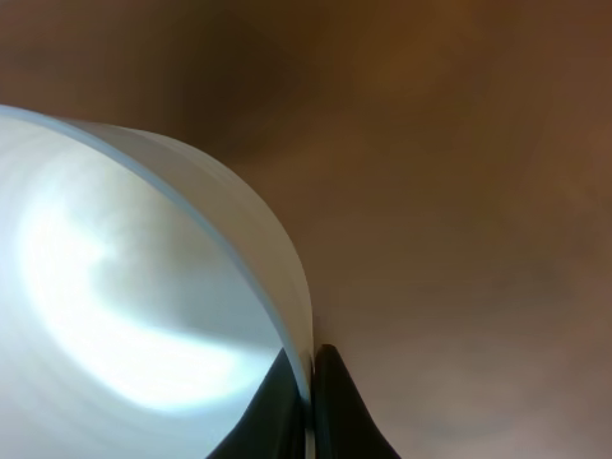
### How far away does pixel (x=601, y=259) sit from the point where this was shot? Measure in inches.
About 11.0 inches.

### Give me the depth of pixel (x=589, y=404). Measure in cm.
About 27.7 centimeters.

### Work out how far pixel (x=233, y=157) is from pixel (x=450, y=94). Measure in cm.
About 16.8 centimeters.

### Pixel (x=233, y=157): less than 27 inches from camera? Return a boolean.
True

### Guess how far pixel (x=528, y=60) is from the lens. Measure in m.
About 0.292 meters.

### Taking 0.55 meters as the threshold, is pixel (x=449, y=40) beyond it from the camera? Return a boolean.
False

